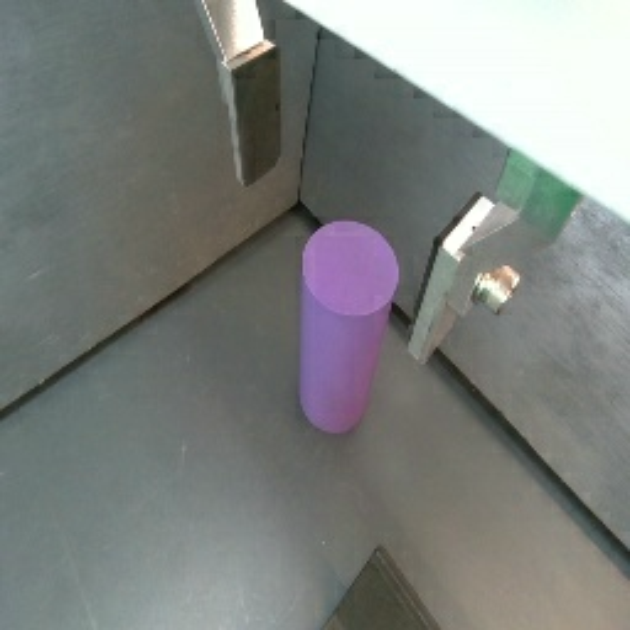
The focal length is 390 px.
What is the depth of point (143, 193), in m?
0.289
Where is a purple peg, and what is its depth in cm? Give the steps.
Position in the image: (343, 333)
Endpoints: (300, 326), (383, 328)
Apparent size = √((383 − 300)² + (328 − 326)²) = 83 px
Physical size ≈ 4.5 cm
Depth = focal length × physical size ÷ apparent size = 390 × 4.5 ÷ 83 = 21.1 cm
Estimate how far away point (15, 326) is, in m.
0.253
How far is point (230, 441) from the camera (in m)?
0.258
